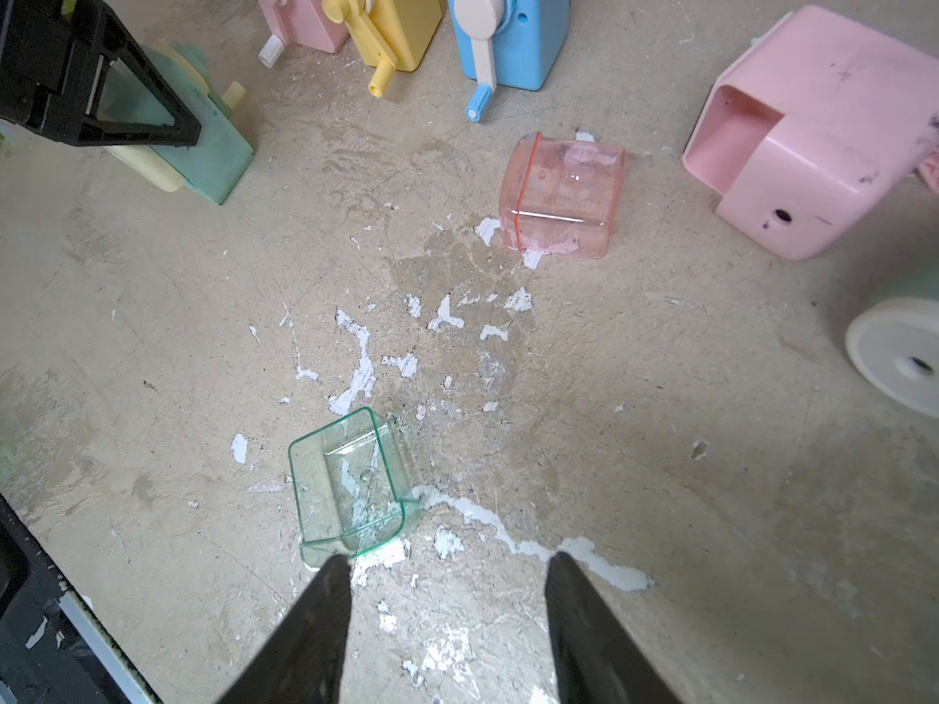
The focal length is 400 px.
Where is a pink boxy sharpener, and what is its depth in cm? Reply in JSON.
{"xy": [834, 134], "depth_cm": 15.3}
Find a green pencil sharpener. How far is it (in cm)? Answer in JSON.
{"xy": [213, 165], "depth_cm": 28.5}
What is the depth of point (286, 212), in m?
0.289
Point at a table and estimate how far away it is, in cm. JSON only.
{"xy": [677, 487], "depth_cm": 18.4}
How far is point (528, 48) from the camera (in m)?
0.231
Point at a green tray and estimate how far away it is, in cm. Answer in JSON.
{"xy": [350, 480], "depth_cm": 22.5}
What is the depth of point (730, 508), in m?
0.177
